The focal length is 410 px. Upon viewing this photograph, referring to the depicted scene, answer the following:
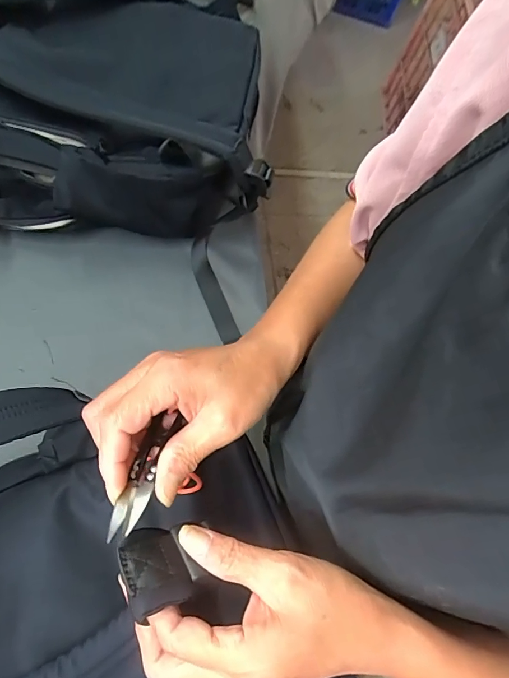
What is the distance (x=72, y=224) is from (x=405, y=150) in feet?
1.235

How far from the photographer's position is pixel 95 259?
18.99 inches

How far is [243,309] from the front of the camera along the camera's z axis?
20.12 inches

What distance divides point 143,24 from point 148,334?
389 mm

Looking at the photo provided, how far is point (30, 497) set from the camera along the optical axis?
0.977ft

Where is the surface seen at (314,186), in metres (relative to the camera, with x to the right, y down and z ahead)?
(0.202, -0.585, 1.839)

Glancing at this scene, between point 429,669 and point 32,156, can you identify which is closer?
point 429,669

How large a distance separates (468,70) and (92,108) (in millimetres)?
382

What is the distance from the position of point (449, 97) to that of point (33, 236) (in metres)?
0.432

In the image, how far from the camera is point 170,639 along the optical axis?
6.32 inches

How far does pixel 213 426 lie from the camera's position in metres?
0.205

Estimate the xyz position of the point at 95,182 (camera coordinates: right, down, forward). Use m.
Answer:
(-0.171, -0.158, 0.427)

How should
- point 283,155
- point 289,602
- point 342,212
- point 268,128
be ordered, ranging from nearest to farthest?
1. point 289,602
2. point 342,212
3. point 268,128
4. point 283,155

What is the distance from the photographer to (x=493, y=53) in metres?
0.212

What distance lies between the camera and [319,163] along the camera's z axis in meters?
2.018

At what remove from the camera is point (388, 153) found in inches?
10.11

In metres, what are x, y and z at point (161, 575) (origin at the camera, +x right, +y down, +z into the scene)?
(-0.045, 0.115, 0.176)

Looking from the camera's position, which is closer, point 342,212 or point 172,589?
point 172,589

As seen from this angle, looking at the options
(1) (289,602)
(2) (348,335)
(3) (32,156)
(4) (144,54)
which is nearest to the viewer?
(1) (289,602)

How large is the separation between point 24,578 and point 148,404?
21.2cm

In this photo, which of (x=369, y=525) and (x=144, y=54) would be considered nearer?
(x=369, y=525)

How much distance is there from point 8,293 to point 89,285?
91mm

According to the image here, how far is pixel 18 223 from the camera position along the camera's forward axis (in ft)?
1.530
